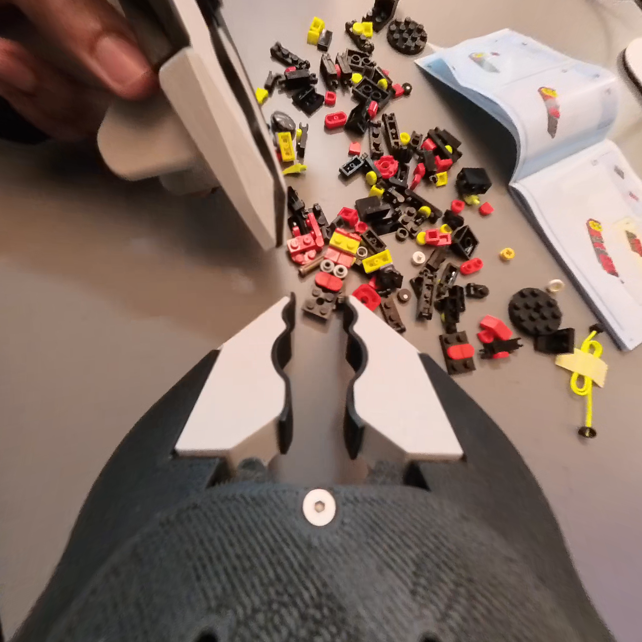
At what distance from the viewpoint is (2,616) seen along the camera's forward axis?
11.3cm

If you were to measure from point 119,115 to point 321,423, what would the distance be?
0.161 m

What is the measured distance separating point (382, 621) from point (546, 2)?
1.438 feet

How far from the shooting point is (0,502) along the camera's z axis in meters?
0.121

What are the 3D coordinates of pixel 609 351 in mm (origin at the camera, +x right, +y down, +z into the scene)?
(190, 20, 178)

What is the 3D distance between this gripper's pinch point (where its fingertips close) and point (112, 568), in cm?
12.7

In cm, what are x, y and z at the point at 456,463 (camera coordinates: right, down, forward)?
(3.1, 3.2, 6.1)

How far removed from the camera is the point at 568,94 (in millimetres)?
184

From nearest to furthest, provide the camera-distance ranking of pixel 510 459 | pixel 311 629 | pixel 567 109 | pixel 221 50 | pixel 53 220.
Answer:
pixel 311 629, pixel 510 459, pixel 221 50, pixel 53 220, pixel 567 109

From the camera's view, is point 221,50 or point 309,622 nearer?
point 309,622

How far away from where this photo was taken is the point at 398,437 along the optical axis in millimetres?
66

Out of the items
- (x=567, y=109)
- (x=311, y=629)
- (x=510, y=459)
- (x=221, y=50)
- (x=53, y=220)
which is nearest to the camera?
(x=311, y=629)

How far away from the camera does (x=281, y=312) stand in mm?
114

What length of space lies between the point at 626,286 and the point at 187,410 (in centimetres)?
27.7

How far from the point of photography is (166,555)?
1.72 inches

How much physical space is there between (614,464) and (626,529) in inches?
1.34

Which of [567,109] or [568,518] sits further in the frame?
[567,109]

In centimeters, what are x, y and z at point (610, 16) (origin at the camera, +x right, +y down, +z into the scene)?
(27.1, -28.5, 25.2)

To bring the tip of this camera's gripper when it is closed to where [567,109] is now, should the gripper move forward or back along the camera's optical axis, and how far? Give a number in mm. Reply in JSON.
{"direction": "forward", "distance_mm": 31}

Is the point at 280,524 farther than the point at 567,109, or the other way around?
the point at 567,109

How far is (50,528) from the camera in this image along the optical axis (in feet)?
0.399

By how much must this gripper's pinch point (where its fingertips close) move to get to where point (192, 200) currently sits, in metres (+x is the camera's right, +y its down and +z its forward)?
(-0.078, -0.059, 0.011)

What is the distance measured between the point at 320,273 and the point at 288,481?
11.3 centimetres

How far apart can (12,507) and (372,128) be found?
28.8cm

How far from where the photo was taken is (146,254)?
153 millimetres

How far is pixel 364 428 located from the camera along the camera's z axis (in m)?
0.070

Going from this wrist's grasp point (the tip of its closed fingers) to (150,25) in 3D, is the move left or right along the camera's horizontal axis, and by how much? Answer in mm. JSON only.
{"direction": "left", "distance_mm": 51}
